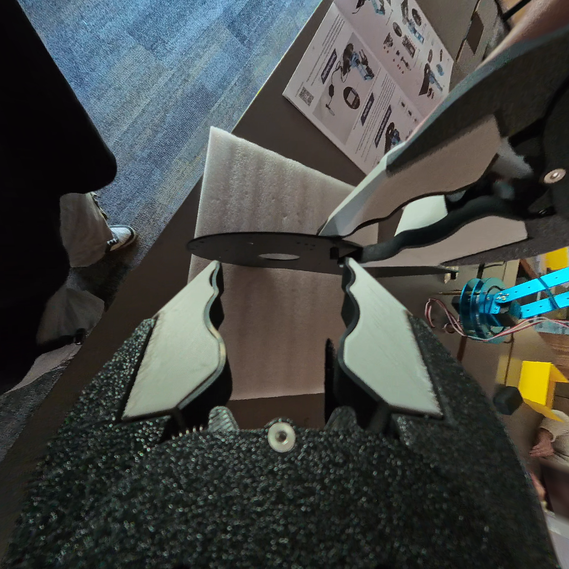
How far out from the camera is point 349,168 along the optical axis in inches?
15.04

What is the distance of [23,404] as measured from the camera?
0.930 m

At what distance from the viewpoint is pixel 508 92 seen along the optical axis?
0.278 ft

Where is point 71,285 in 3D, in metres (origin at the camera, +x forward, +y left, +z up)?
(1.028, 0.916, -0.004)

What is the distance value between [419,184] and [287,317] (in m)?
0.225

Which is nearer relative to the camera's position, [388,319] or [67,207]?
[388,319]

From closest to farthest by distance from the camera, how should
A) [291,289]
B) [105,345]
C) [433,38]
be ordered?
[105,345]
[291,289]
[433,38]

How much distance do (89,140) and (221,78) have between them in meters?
1.523

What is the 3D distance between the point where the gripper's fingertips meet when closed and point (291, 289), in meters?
0.166

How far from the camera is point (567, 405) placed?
2849 mm

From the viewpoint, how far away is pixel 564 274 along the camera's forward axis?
0.363 meters

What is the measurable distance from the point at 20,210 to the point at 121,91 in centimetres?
138.2

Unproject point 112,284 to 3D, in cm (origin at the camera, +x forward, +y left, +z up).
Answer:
(109.7, 79.1, 0.1)

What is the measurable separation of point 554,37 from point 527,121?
0.023 m

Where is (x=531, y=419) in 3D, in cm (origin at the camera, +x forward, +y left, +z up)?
(123.1, -127.3, -69.6)

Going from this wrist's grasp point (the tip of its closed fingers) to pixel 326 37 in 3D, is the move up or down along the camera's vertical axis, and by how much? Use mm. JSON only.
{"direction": "up", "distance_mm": 367}

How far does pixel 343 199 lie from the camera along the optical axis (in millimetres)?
366

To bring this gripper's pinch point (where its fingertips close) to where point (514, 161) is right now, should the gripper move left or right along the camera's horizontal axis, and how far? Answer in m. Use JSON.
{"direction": "right", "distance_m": 0.111}

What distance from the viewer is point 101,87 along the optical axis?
113.0 cm

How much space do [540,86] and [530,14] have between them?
5.1 centimetres

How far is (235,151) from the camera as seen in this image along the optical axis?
0.289 meters

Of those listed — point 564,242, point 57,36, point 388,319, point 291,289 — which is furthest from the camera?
point 57,36

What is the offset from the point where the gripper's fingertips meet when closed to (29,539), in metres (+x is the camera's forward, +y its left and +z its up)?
(-0.111, 0.044, -0.059)

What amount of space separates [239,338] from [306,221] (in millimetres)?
181

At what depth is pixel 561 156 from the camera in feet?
0.298

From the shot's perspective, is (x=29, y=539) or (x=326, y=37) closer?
(x=29, y=539)

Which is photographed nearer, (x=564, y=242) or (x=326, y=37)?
(x=564, y=242)
